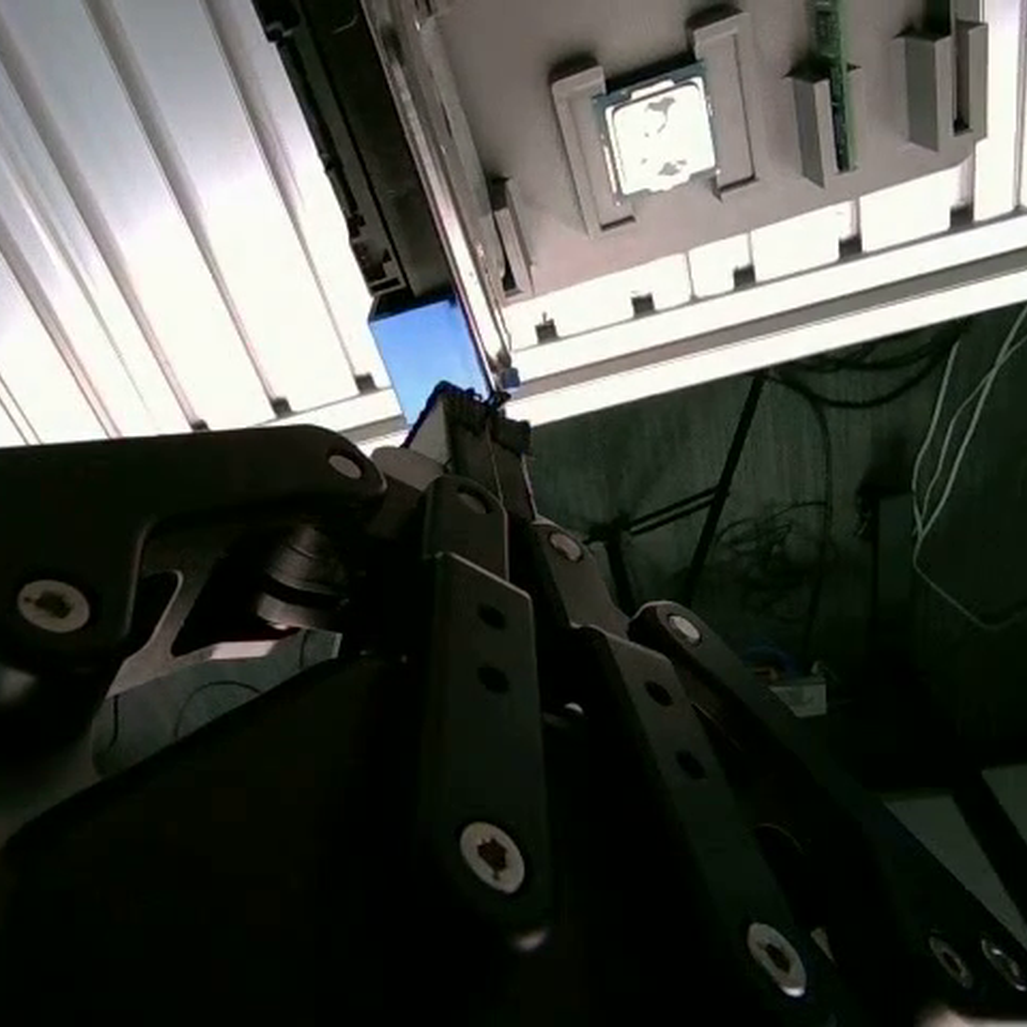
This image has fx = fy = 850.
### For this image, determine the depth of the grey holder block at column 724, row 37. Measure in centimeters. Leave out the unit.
27

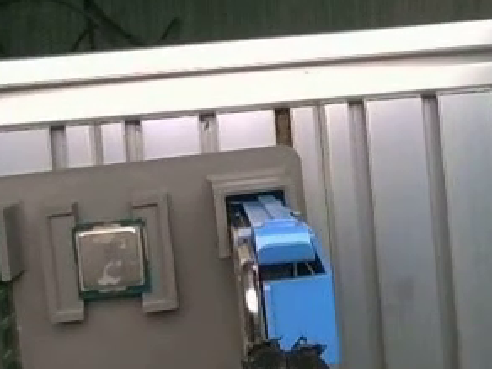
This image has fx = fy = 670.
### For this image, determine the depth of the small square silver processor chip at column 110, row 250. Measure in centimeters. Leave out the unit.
33

